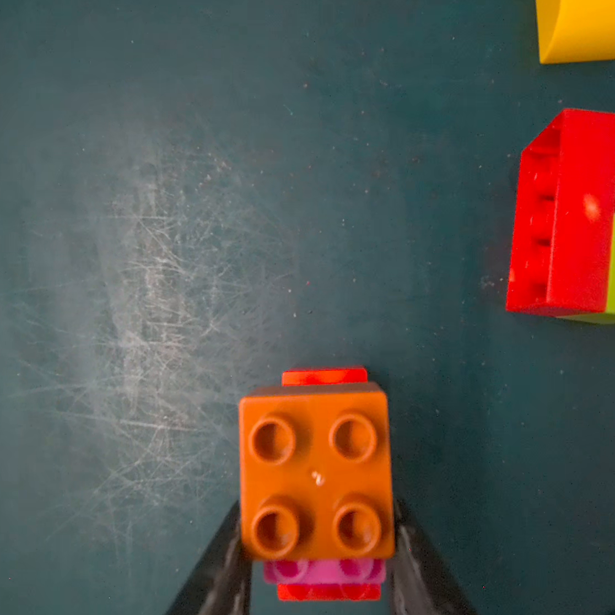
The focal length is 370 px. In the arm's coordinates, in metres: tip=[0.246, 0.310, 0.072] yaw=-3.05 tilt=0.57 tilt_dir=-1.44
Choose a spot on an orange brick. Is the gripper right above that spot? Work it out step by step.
Orange brick: pixel (316, 473)
Spot straight below the gripper: (310, 523)
Gap right in the image ≈ 0.002 m
Gap up in the image ≈ 0.017 m
Image right, in the arm's axes = (cos(yaw), sin(yaw)) = (cos(-3.05), sin(-3.05)) = (-0.996, -0.091)
Image up, in the arm's axes = (-sin(yaw), cos(yaw)) = (0.091, -0.996)
Move = gap right × image right + gap up × image up = 0.002 × (-0.996, -0.091) + 0.017 × (0.091, -0.996) = (0.000, -0.017) m
Goal = tip + move = (0.246, 0.310) + (0.000, -0.017) = (0.246, 0.293) m
Distance to move = √(0.000² + (-0.017)²) = 0.017 m
Lined up (within 0.02 m)? 0.017 < 0.02, so yes
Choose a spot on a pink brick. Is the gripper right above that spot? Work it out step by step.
Pink brick: pixel (323, 571)
Spot straight below the gripper: (310, 523)
Gap right in the image ≈ 0.003 m
Gap up in the image ≈ -0.007 m
Image right, in the arm's axes = (cos(yaw), sin(yaw)) = (cos(-3.05), sin(-3.05)) = (-0.996, -0.091)
Image up, in the arm's axes = (-sin(yaw), cos(yaw)) = (0.091, -0.996)
Move = gap right × image right + gap up × image up = 0.003 × (-0.996, -0.091) + (-0.007) × (0.091, -0.996) = (-0.004, 0.007) m
Goal = tip + move = (0.246, 0.310) + (-0.004, 0.007) = (0.242, 0.317) m
Distance to move = √((-0.004)² + 0.007²) = 0.008 m
Lined up (within 0.02 m)? 0.008 < 0.02, so yes
